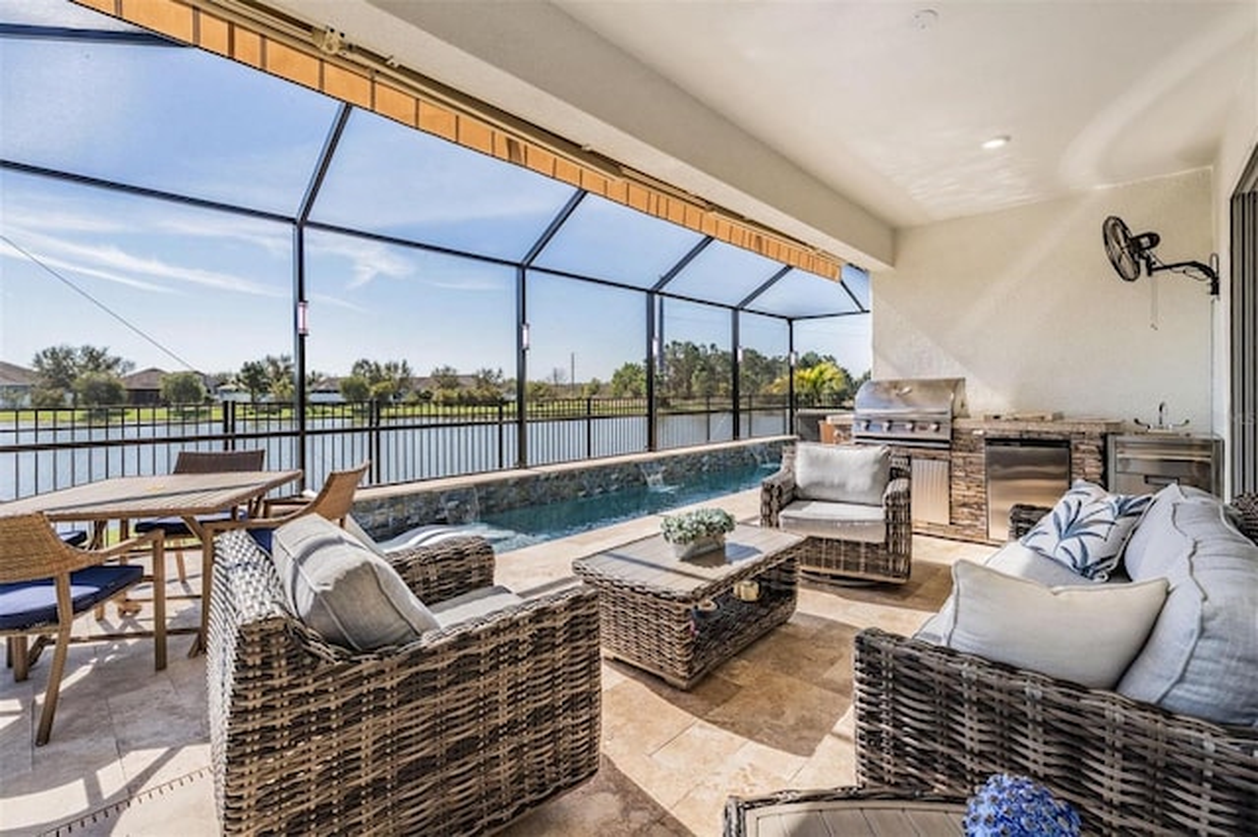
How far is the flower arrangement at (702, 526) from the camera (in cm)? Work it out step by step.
Opposite edges: (660, 532), (733, 516)
Actual span ≈ 34.2 cm
Span in pixels = √((733 − 660)² + (532 − 516)²) = 75 px
Focal length ≈ 560 px
Distance from the camera = focal length × actual span / span in pixels = 560 × 34.2 / 75 = 255.4 cm
